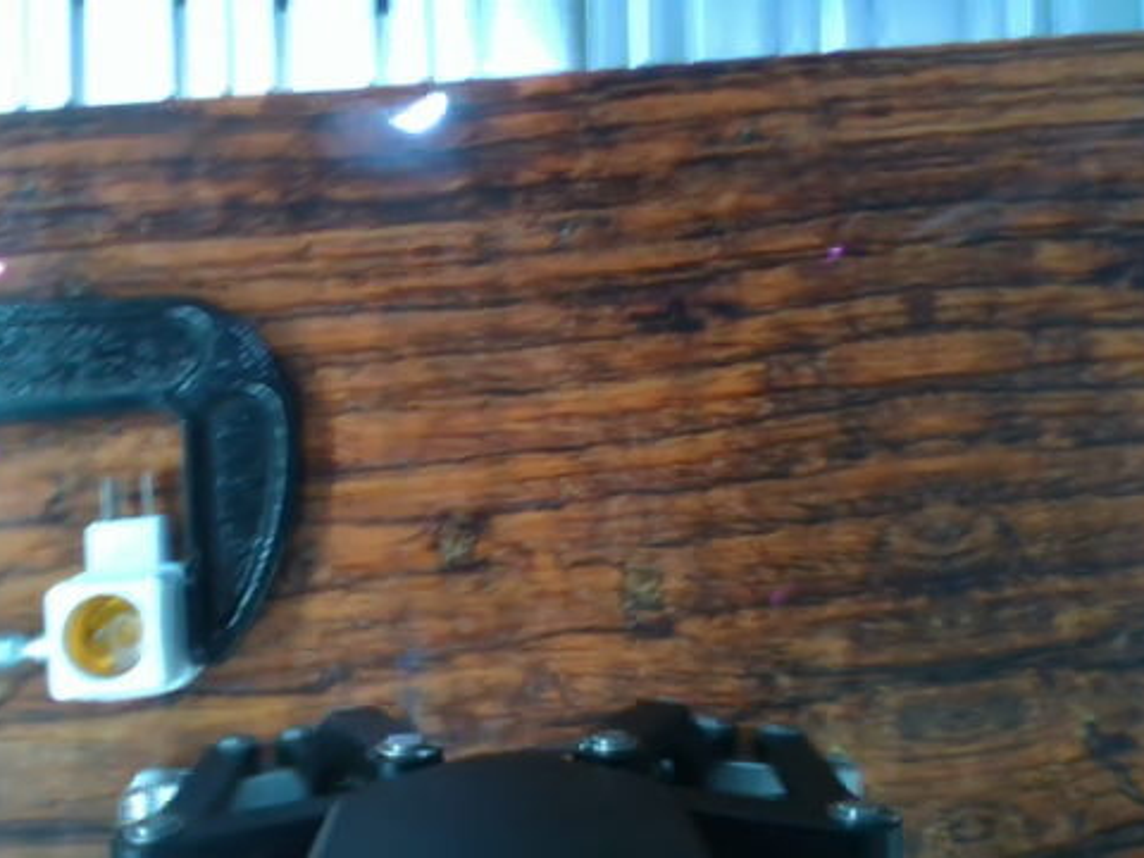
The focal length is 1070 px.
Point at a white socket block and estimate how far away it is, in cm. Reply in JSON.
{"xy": [132, 573], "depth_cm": 38.4}
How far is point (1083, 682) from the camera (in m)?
0.443
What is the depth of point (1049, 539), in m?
0.445
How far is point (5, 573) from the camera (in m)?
0.418
